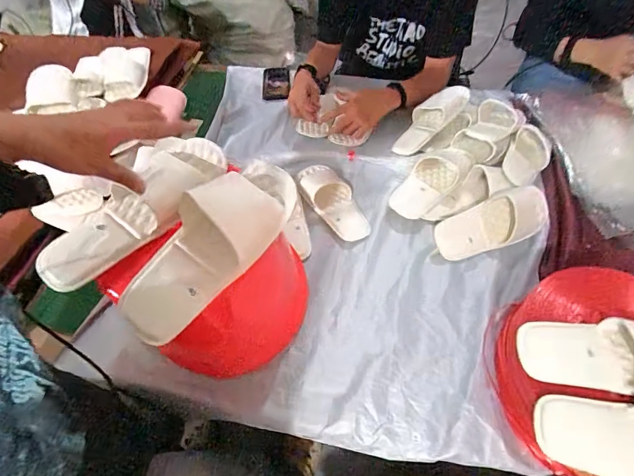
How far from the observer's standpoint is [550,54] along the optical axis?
1026mm

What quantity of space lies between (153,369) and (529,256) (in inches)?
28.84

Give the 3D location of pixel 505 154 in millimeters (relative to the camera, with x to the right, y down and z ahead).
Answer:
(434, -192, 845)

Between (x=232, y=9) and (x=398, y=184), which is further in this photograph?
(x=232, y=9)

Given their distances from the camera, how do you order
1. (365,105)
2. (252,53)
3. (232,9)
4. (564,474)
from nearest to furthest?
1. (564,474)
2. (365,105)
3. (232,9)
4. (252,53)

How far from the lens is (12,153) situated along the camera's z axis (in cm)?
36.2

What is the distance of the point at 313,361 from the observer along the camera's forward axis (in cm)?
63.6

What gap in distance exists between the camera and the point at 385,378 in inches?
23.89

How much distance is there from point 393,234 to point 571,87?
76.9 cm

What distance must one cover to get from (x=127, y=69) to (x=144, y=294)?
80.3 cm

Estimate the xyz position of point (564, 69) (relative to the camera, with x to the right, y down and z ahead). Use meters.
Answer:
(0.693, -0.472, 1.023)

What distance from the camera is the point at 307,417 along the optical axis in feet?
1.94

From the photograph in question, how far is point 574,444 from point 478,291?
0.938ft

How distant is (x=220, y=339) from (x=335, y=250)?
283 millimetres

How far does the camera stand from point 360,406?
0.59 m

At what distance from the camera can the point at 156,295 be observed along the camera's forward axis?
43.6 cm

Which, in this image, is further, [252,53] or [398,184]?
[252,53]

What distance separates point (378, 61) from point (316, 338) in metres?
0.92

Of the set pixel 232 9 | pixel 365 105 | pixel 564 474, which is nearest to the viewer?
pixel 564 474

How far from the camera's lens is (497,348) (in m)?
0.62

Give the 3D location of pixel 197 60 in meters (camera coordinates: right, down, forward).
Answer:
(-0.395, -0.589, 1.212)

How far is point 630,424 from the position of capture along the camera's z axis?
435 mm

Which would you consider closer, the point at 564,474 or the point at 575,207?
the point at 564,474
